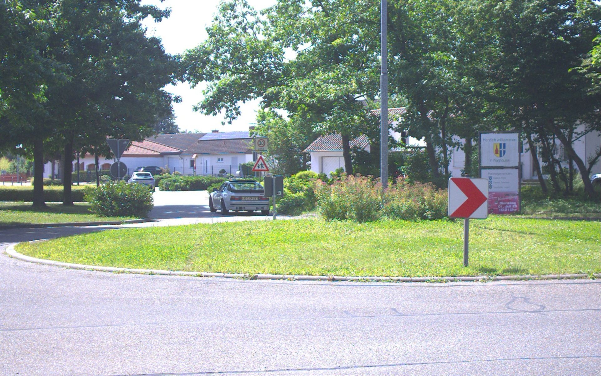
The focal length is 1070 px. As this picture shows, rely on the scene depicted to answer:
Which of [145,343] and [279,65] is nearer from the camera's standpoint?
[145,343]

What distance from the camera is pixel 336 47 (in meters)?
43.0

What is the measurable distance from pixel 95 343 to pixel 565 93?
30503mm

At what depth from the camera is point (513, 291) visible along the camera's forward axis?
39.9 feet

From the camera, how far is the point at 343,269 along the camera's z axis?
44.4 ft

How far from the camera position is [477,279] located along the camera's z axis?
12.9 meters

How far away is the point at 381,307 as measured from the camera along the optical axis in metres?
10.9

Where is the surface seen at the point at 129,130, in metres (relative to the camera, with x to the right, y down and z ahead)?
(-6.86, -2.16, 43.56)

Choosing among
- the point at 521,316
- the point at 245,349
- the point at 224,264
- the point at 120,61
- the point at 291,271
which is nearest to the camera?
the point at 245,349

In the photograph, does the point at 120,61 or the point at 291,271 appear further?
the point at 120,61

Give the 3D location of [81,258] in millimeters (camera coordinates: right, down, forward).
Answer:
(-3168, 1079, 15643)

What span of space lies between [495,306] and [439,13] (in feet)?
112

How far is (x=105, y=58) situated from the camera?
1912 inches

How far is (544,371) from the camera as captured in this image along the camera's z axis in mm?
7794

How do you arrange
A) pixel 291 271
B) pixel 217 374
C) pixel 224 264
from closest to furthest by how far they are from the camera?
pixel 217 374
pixel 291 271
pixel 224 264

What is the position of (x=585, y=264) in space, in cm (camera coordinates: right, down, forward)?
(376, 104, 1406)

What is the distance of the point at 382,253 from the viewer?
15312 mm

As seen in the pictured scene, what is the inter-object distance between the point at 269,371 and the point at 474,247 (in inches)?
342

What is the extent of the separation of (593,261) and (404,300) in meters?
4.19

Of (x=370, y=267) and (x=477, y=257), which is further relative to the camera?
(x=477, y=257)

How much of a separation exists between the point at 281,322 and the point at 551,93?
96.8 ft

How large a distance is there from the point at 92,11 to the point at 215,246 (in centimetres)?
2744

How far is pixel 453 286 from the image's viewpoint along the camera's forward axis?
12.6 m
